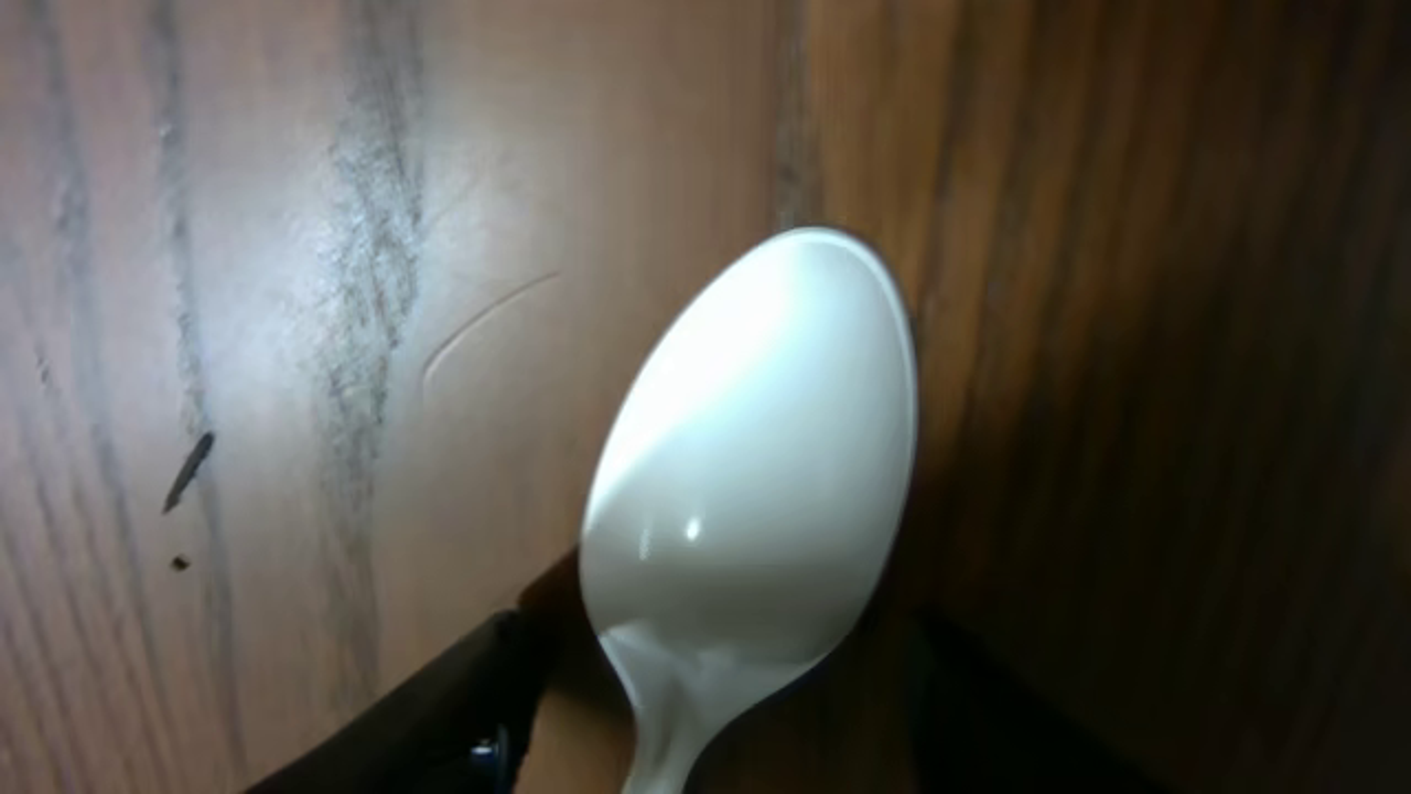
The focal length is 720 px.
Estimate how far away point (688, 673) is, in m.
0.091
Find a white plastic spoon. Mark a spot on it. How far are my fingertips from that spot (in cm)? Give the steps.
Where the fingertips would meet: at (703, 651), depth ≈ 9.5 cm
White plastic spoon: at (752, 477), depth ≈ 8.2 cm
Forward = object depth - fingertip depth = 8.2 - 9.5 = -1.3 cm
Right of the fingertips ≈ 0.6 cm
Down from the fingertips ≈ -2.5 cm
Straight-line distance = √(forward² + right² + down²) = √((-1.3)² + 0.6² + (-2.5)²) = 2.9 cm
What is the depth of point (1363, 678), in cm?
9.4
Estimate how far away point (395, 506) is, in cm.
9.1
